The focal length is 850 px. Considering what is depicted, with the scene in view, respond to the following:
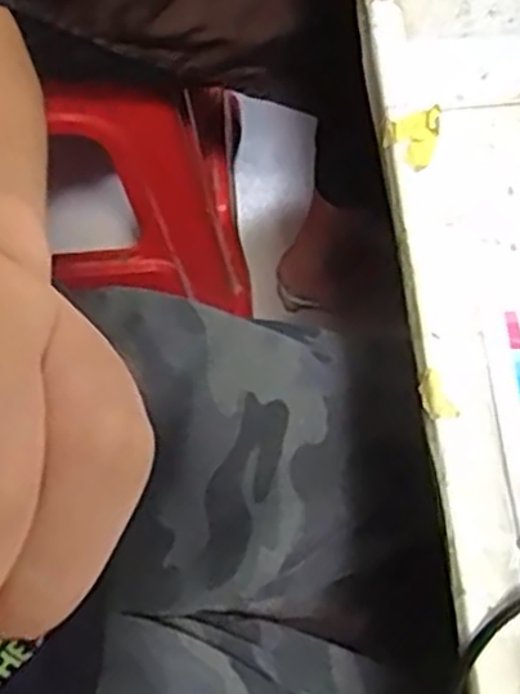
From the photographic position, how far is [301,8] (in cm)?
64.2

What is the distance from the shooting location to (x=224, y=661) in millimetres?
476

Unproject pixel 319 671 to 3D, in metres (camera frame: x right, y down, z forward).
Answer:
(0.035, 0.175, 0.505)

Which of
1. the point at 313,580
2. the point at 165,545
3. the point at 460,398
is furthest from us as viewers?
the point at 313,580

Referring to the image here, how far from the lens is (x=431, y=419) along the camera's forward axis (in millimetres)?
296

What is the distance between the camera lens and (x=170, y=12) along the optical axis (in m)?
0.60

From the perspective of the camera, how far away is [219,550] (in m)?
0.49

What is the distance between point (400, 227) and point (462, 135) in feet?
0.16

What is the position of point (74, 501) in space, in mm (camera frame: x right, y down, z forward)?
(-20, 16, 97)

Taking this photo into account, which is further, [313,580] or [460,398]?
[313,580]

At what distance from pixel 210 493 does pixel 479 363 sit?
224 millimetres

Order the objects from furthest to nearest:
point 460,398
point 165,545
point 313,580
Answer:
point 313,580
point 165,545
point 460,398

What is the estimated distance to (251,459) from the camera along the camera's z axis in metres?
0.49

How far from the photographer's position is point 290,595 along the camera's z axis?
1.823 ft

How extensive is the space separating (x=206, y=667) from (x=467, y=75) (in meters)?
0.32

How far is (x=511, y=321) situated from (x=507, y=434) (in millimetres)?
41

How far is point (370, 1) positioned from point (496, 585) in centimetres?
24.8

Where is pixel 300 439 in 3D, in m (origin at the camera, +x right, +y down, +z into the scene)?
(0.024, 0.051, 0.501)

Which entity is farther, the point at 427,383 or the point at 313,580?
the point at 313,580

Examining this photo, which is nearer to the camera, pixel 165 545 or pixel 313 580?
pixel 165 545

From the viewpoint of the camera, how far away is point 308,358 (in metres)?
0.51

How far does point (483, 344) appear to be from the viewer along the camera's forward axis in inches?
11.83

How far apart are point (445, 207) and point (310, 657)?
293 millimetres
